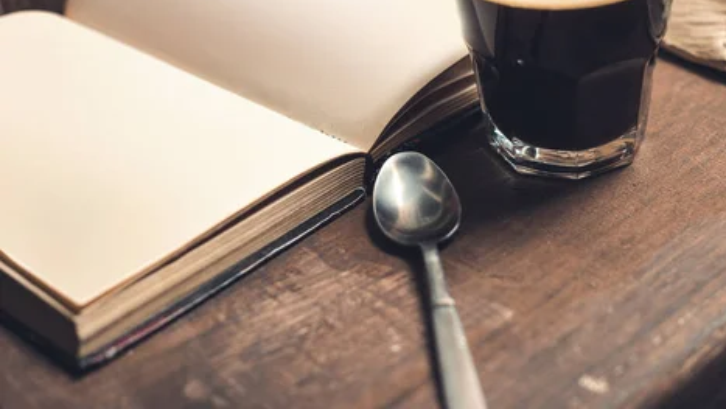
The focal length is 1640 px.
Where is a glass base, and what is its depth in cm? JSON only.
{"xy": [563, 157], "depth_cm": 55.0}
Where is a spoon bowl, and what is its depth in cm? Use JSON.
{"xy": [415, 201], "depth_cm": 53.1}
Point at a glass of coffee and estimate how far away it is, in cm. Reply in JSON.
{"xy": [565, 11], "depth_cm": 51.0}
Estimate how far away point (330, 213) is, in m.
0.539
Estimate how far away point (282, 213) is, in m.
0.522
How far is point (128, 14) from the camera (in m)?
0.622
